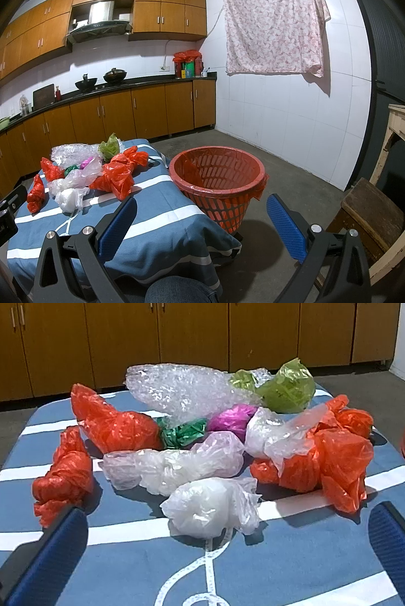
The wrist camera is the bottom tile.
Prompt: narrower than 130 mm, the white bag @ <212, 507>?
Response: yep

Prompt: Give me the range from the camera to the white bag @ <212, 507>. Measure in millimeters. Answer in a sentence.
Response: The distance from the camera to the white bag @ <212, 507> is 301 mm.

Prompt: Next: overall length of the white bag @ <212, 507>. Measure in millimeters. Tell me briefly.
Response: End to end, the white bag @ <212, 507> spans about 90 mm.

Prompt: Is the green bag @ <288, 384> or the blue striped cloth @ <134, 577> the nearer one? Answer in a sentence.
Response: Depth-wise, of the green bag @ <288, 384> and the blue striped cloth @ <134, 577>, the nearer is the blue striped cloth.

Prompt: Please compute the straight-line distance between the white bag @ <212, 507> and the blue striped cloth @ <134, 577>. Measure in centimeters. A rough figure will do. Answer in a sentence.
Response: The white bag @ <212, 507> and the blue striped cloth @ <134, 577> sit about 10 cm from each other.

